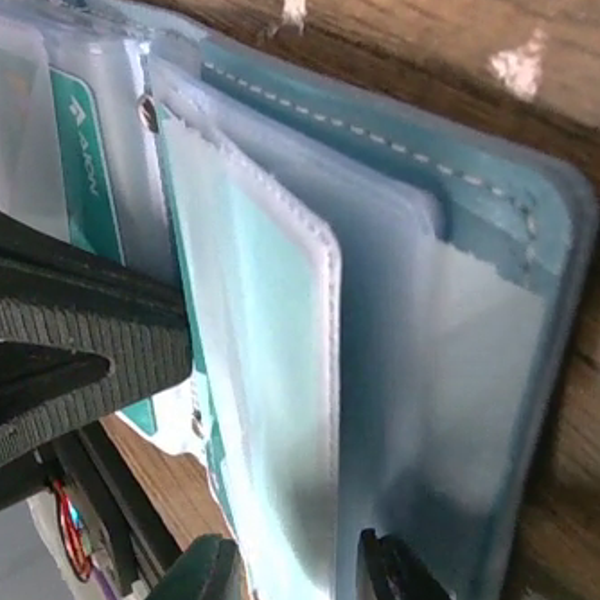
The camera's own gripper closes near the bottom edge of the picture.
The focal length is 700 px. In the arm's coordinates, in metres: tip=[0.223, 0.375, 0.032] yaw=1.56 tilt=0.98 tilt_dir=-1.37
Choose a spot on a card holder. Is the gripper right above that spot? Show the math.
Card holder: pixel (491, 322)
Spot straight below the gripper: (322, 560)
Offset right in the image: about 0.014 m
Offset up in the image: about 0.045 m
Image right, in the arm's axes = (cos(yaw), sin(yaw)) = (cos(1.56), sin(1.56)) = (0.011, 1.000)
Image up, in the arm's axes = (-sin(yaw), cos(yaw)) = (-1.000, 0.011)
Move = offset right * image right + offset up * image up = 0.014 * (0.011, 1.000) + 0.045 * (-1.000, 0.011) = (-0.045, 0.014) m
Goal = tip + move = (0.223, 0.375) + (-0.045, 0.014) = (0.178, 0.389) m
Length of the move = sqrt((-0.045)^2 + 0.014^2) = 0.047 m
Lined up (within 0.02 m)? 0.047 >= 0.02, so no
